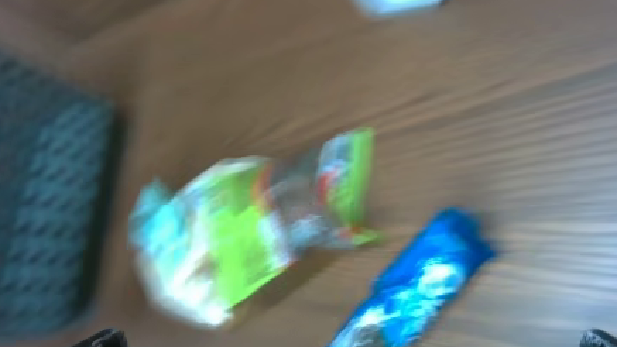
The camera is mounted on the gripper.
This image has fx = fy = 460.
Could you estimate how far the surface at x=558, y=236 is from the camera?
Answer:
Looks like 0.310 m.
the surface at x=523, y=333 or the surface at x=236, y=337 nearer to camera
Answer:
Should be the surface at x=523, y=333.
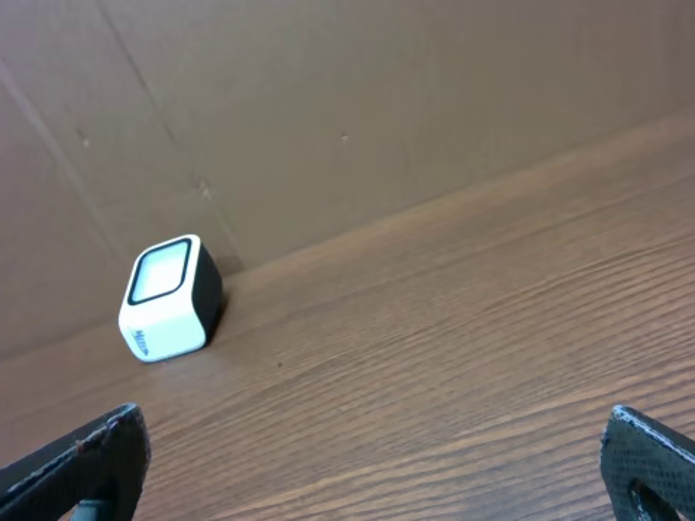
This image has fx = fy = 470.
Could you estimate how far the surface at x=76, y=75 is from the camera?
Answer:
Looks like 0.551 m.
